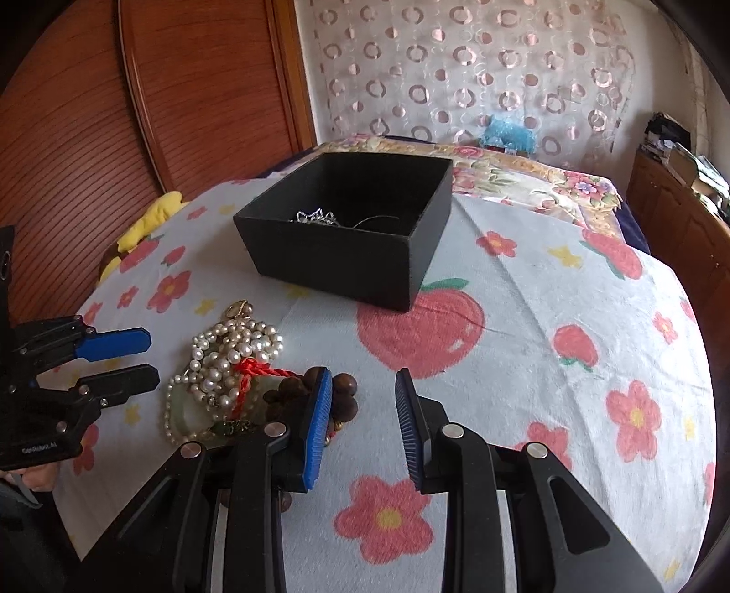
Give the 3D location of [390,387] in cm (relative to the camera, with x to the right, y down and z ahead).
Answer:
(1.4, 4.2, 14.2)

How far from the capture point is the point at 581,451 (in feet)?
0.321

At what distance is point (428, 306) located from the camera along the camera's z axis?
17.6cm

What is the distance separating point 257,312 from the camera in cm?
18.9

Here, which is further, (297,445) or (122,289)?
(122,289)

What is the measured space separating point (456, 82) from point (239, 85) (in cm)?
139.1

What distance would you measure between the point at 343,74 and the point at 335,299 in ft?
7.272

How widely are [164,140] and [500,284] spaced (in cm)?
99.7

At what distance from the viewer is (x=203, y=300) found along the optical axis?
8.13 inches

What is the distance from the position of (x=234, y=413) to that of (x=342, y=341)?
75 mm

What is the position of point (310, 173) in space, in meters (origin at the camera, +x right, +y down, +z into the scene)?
(-0.049, -0.123, 0.234)

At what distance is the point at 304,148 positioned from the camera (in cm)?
126.4

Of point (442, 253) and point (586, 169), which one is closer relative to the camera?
point (442, 253)

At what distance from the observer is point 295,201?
0.227 metres

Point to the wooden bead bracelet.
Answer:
[344,408]

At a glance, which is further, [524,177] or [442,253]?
[524,177]

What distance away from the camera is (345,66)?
1508mm

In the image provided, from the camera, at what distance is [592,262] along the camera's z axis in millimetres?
185
